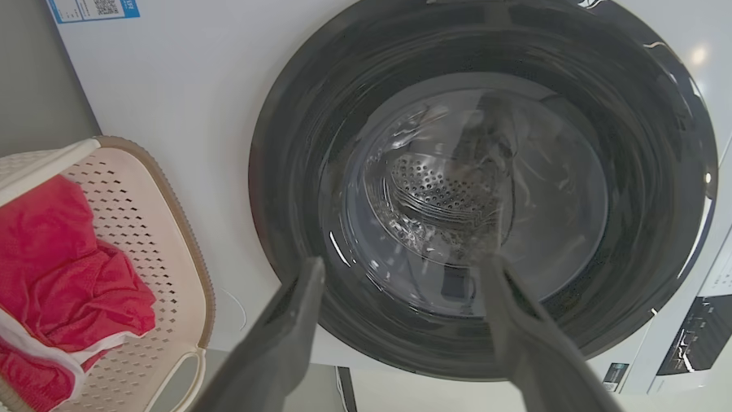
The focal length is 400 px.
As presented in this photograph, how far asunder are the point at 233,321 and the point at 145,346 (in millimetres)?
157

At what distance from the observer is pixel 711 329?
1.495 ft

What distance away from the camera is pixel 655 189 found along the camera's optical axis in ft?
1.133

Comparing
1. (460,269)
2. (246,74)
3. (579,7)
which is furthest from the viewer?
(460,269)

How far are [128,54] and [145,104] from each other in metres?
0.057

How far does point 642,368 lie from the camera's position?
0.513 m

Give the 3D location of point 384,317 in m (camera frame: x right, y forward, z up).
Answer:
(0.024, 0.529, -0.149)

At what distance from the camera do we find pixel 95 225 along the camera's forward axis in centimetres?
50.8

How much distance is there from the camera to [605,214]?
1.309 ft

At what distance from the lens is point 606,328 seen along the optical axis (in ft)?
1.446

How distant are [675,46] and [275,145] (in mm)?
390

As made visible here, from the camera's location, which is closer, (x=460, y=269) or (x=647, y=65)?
(x=647, y=65)

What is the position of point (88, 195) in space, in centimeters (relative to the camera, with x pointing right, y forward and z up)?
(-31.9, 48.1, 1.3)

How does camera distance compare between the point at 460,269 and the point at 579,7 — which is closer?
the point at 579,7

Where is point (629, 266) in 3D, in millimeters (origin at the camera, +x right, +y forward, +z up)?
(284, 399, -65)

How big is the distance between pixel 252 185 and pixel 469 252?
0.929ft

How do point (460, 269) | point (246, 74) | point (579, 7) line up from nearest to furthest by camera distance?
point (579, 7) → point (246, 74) → point (460, 269)

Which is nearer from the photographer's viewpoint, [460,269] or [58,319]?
[58,319]

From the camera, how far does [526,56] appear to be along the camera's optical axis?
13.18 inches

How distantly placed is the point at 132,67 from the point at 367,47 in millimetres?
281

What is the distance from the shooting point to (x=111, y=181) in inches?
18.31

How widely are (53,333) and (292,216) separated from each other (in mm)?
265

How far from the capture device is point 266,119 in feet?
1.381
